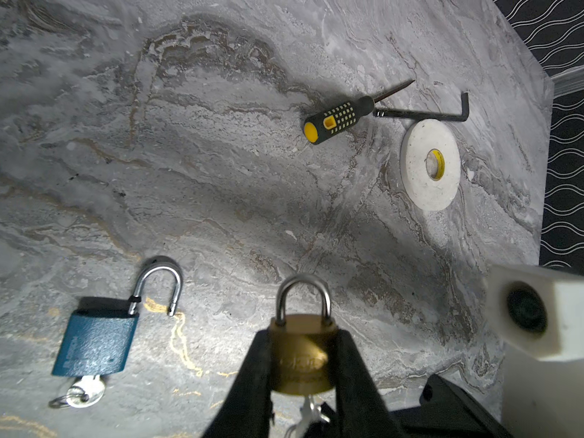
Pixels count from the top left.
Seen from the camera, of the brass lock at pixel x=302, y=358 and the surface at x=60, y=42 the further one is the surface at x=60, y=42.
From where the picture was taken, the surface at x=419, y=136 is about 12.1 inches away.
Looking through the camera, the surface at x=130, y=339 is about 7.2 inches away.
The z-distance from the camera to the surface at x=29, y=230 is 6.4 inches.
